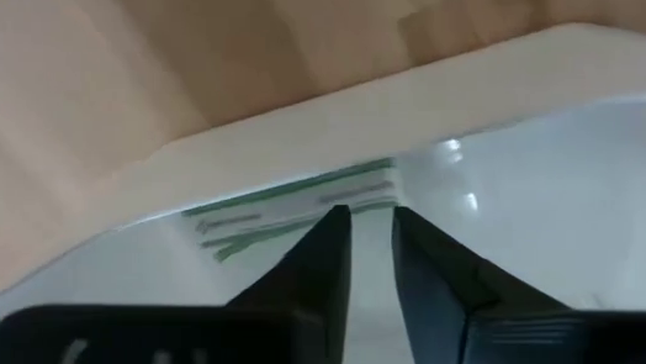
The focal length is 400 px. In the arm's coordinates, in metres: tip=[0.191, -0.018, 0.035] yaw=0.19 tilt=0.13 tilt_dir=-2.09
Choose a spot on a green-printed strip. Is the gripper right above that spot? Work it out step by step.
Green-printed strip: at (296, 200)
Spot straight below the gripper: (379, 169)
Gap right in the picture ≈ -0.030 m
Gap up in the picture ≈ -0.011 m
Picture right, in the arm's axes = (cos(yaw), sin(yaw)) = (cos(0.19), sin(0.19)) = (0.982, 0.189)
Picture up, in the arm's axes = (-sin(yaw), cos(yaw)) = (-0.189, 0.982)
Move = gap right × picture right + gap up × picture up = -0.030 × (0.982, 0.189) + (-0.011) × (-0.189, 0.982) = (-0.027, -0.016) m
New position = tip + move = (0.191, -0.018) + (-0.027, -0.016) = (0.164, -0.034) m
Distance to move = √((-0.027)² + (-0.016)²) = 0.031 m
Lined up (within 0.02 m)? 0.031 ≥ 0.02, so no
